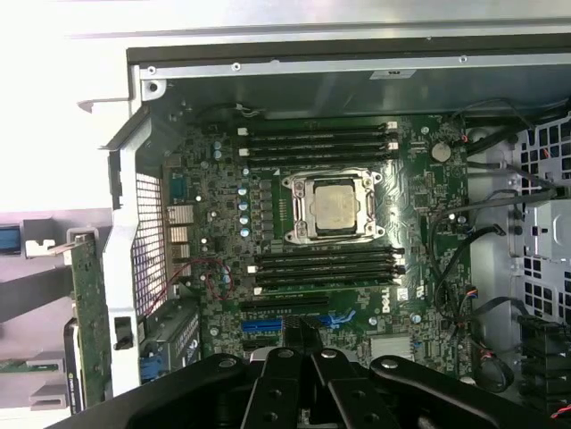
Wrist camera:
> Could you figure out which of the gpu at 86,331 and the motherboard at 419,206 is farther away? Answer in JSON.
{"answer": "motherboard"}
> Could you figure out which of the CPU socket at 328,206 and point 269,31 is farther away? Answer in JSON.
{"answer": "CPU socket at 328,206"}
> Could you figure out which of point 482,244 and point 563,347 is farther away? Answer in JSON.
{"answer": "point 482,244"}
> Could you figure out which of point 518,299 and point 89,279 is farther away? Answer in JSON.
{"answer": "point 518,299"}
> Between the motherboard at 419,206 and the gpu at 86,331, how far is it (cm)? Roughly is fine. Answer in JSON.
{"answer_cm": 34}
